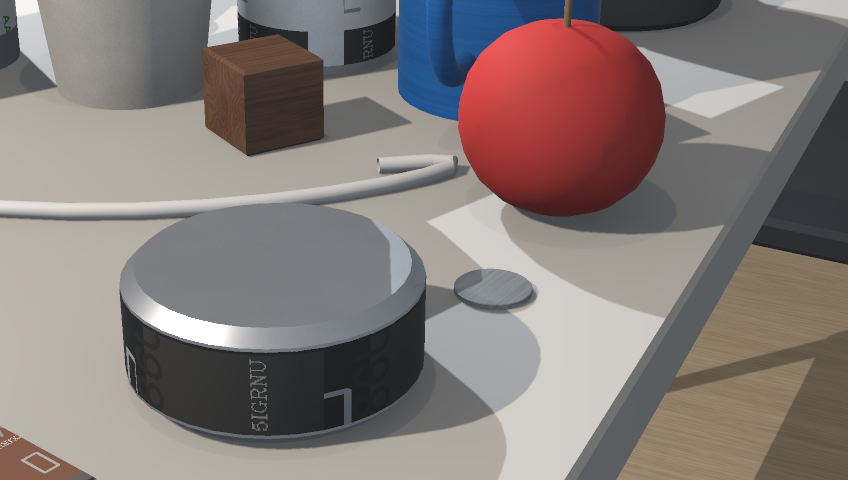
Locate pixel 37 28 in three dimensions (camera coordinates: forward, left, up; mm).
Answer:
(706, 184, 101)

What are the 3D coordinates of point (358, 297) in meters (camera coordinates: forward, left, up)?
(0.395, 0.017, -0.015)

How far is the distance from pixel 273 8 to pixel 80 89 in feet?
0.295

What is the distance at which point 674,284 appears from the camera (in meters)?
0.481

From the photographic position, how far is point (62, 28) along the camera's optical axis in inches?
23.59

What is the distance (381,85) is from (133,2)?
4.54 inches

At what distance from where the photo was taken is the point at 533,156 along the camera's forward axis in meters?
0.492

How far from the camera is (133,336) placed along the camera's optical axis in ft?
1.304

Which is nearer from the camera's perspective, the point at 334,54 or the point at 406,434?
the point at 406,434

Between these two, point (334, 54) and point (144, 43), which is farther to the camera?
point (334, 54)

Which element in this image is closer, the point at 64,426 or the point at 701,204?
the point at 64,426

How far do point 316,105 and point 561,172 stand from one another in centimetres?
12.6

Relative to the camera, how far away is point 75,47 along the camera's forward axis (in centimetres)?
60.1

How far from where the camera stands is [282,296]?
39.4 centimetres

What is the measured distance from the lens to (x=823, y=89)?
0.679 metres

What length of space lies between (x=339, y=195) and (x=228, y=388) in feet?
0.524

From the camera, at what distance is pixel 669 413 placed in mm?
1899

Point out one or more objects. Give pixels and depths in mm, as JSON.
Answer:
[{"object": "coin", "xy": [493, 289], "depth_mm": 471}, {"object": "can", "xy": [273, 321], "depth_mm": 382}]
